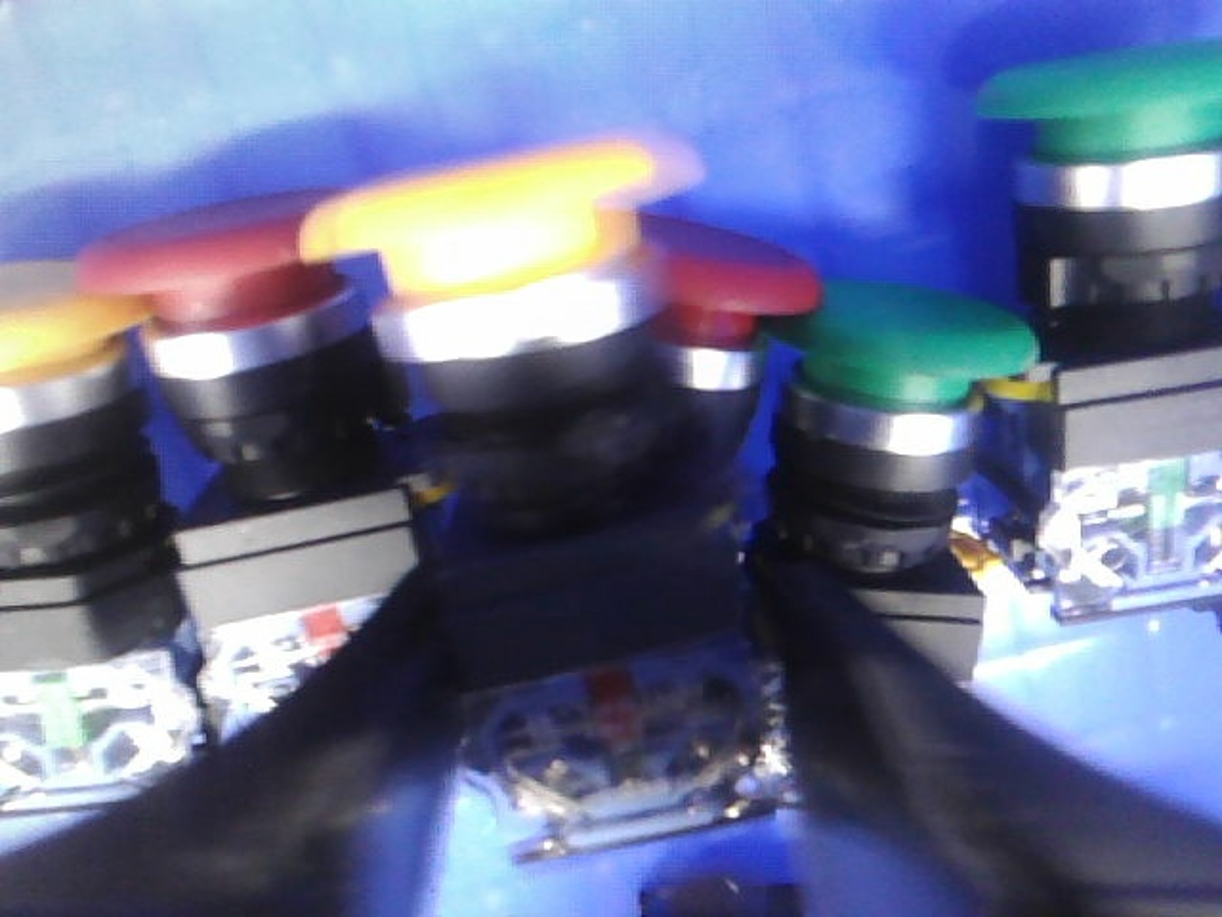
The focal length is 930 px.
> If every pixel's y were replaced by height minus y, which side would the red button located at <218, 266> land on, left or right? Return JSON.
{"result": "left"}
> Which way would a fan aimed from the red button located at <218, 266> at the yellow button located at <499, 224> push the air, right or left as seen by the camera? Return JSON.
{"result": "right"}
